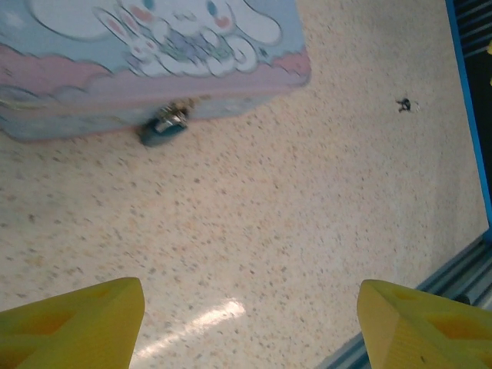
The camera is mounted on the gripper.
What's the distance to the pale blue cartoon-printed tin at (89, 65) from the camera position (millimeters)? Answer in JSON.
Answer: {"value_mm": 121}
How far is the pale blue cartoon-printed tin displaced sideways from the gripper fingers (millimeters)? Answer in JSON. Positive means right.
Answer: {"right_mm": -66}
In the end effector frame, what up/down move lines me up with the pale blue cartoon-printed tin (millimeters)? Answer in JSON. Use signs: + is up.
Answer: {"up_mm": 61}
